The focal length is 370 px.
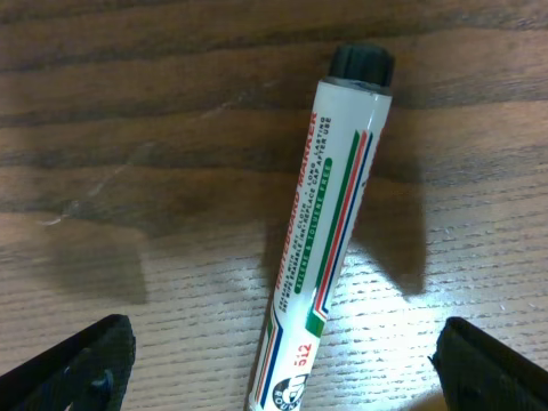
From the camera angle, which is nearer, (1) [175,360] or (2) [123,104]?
(2) [123,104]

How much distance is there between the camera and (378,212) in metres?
0.102

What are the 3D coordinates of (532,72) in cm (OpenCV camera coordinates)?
(6.4, -3.3, 9.0)

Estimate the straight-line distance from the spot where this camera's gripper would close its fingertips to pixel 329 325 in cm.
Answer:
2.5

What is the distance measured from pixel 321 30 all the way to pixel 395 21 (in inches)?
0.70

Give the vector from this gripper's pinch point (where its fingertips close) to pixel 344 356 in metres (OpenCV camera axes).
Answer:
(0.022, 0.015, 0.023)

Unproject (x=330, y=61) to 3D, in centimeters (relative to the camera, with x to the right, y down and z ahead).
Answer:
(1.4, -3.5, 9.0)

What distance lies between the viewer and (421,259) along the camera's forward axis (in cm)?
10.7

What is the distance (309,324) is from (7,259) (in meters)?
0.090

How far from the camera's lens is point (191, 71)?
0.300 ft

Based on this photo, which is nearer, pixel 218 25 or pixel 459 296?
pixel 218 25

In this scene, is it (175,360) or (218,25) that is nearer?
(218,25)

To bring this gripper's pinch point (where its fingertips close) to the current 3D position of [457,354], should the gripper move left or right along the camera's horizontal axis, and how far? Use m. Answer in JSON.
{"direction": "right", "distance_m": 0.041}

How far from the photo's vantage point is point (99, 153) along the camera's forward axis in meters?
0.098

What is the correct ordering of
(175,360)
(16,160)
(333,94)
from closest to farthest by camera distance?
(333,94), (16,160), (175,360)

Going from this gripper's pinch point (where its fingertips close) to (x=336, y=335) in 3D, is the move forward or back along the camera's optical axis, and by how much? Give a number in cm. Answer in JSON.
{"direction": "forward", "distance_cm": 2.0}

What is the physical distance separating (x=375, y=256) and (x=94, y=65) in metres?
0.090

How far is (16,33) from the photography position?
8.9 cm

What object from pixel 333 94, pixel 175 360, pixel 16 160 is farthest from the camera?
pixel 175 360

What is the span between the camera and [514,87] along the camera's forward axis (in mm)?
91

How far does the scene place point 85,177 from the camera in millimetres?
101

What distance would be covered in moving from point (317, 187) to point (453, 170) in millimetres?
42

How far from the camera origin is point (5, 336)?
0.389 ft

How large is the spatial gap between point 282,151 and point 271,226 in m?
0.022

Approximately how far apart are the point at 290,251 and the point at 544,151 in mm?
73

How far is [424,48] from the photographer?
89 mm

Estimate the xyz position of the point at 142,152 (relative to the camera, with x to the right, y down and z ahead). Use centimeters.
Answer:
(-3.5, -1.4, 9.8)
